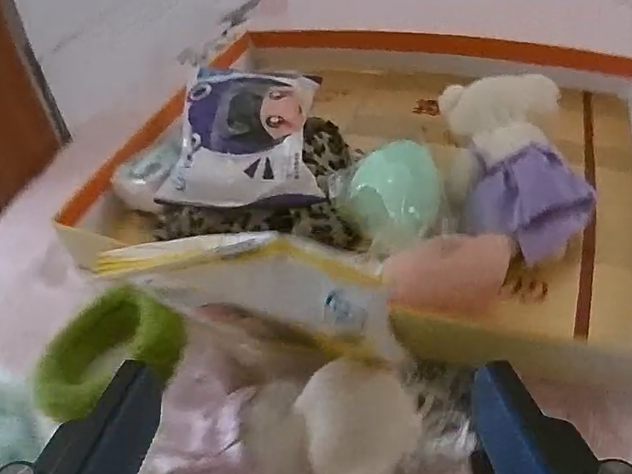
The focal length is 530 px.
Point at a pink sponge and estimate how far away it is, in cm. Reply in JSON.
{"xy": [455, 274], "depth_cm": 18.1}
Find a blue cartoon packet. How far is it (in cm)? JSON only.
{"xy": [242, 120], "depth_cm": 24.6}
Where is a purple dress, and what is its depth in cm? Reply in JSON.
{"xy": [526, 197], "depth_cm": 21.1}
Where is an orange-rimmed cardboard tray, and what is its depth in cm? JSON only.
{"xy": [607, 313], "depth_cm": 20.0}
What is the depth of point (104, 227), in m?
0.284
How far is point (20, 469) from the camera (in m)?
0.070
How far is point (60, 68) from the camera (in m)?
0.377
